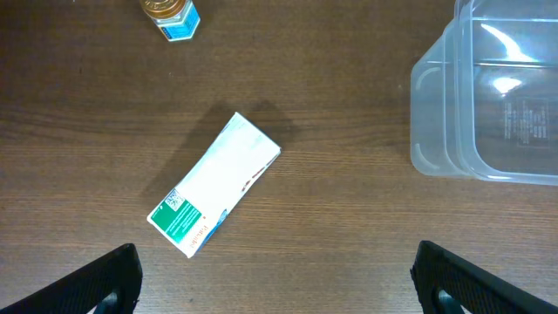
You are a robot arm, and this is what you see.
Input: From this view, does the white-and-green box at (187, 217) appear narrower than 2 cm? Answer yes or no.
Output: No
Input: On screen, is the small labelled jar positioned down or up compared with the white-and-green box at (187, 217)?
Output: Up
